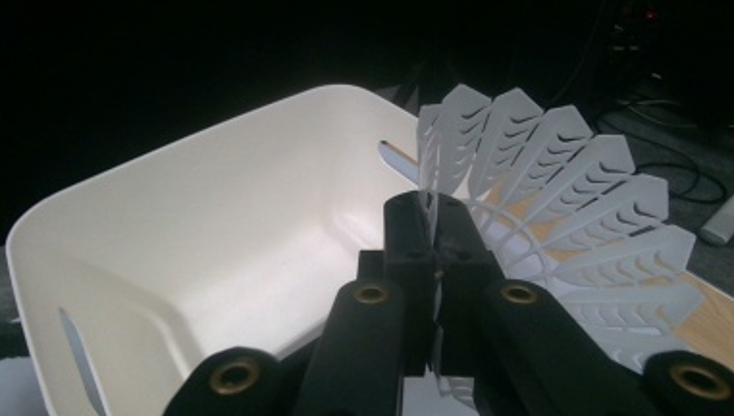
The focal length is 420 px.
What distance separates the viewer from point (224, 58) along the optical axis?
46.81 inches

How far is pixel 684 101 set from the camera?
157.4 centimetres

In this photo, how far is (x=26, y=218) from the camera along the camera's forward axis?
25.1 centimetres

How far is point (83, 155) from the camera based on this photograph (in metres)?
1.11

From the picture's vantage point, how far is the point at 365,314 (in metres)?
0.07

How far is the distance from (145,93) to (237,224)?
937mm

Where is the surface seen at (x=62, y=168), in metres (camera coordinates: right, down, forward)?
(-0.788, -0.102, 1.100)

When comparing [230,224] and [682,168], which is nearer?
[230,224]

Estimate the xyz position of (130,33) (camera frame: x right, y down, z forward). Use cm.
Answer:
(-57.3, -42.2, 102.1)

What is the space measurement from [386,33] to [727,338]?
1.34 metres

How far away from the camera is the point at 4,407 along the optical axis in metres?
0.32

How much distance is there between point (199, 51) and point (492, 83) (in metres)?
0.94

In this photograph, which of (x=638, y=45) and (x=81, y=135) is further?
(x=638, y=45)

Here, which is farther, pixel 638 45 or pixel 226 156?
pixel 638 45

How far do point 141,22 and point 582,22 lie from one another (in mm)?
1177

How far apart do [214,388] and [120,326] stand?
1.015 ft

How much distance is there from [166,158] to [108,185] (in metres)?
0.04

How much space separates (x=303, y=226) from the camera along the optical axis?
1.374 ft

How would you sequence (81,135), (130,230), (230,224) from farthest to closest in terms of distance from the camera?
(81,135)
(230,224)
(130,230)

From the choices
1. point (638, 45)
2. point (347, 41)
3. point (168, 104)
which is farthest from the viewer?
point (638, 45)

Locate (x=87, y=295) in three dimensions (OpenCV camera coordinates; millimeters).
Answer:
(-189, 59, 288)

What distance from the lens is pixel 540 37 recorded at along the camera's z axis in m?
1.29

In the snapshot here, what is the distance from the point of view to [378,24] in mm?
1414
